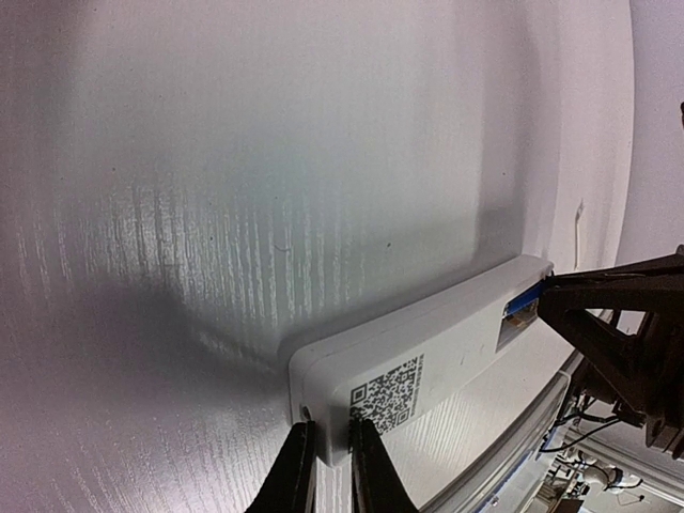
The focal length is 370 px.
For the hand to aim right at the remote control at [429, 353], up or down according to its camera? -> Up.
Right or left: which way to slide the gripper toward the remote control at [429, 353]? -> Right.
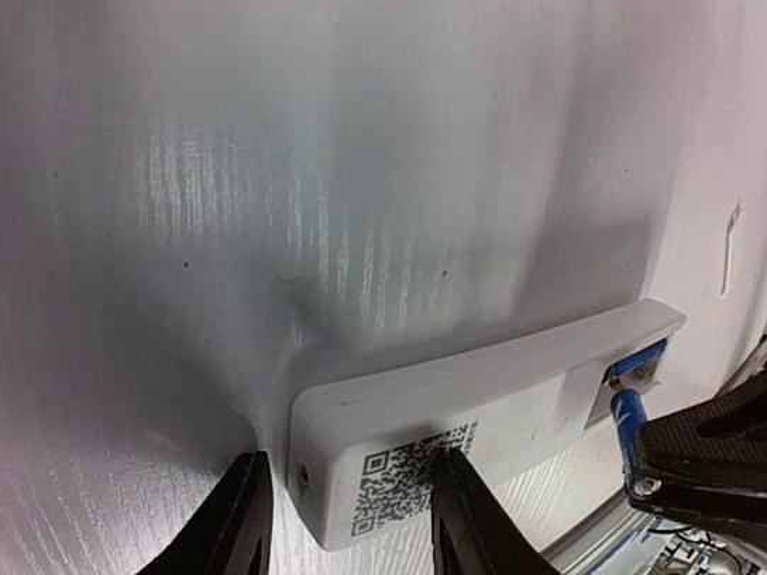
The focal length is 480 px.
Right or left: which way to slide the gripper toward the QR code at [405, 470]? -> Right.
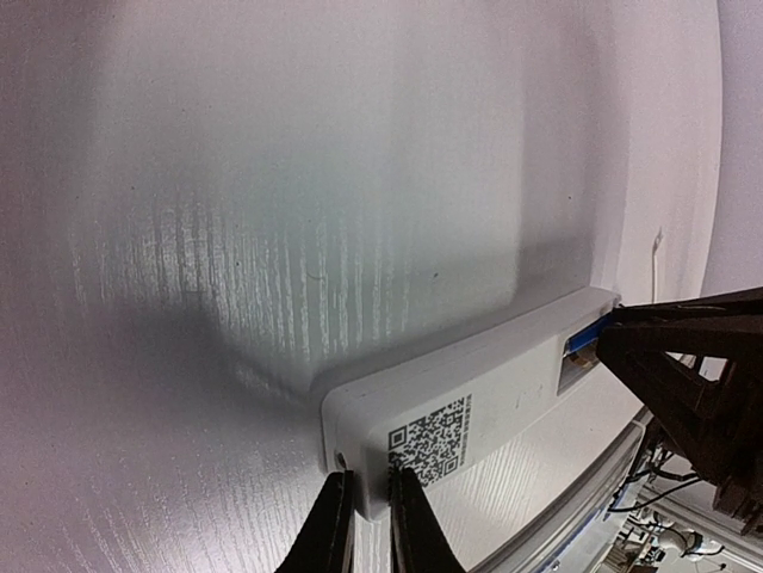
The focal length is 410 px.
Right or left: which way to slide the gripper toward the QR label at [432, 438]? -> Right.
